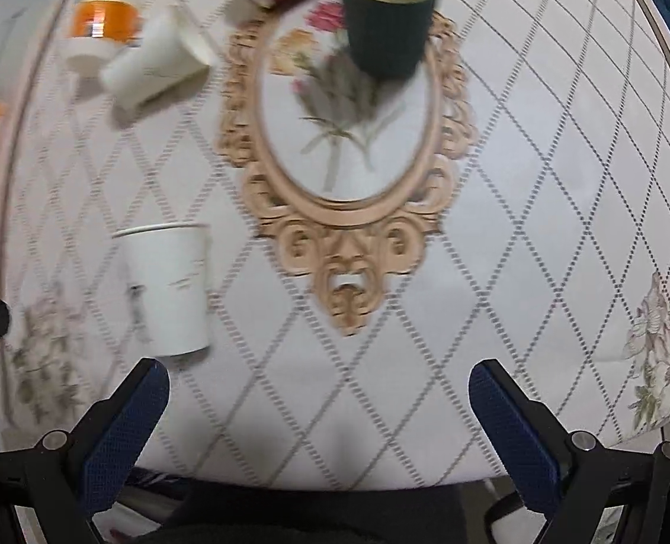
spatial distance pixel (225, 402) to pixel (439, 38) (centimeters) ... 36.0
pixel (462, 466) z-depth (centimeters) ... 24.9
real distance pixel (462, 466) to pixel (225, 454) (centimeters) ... 19.2
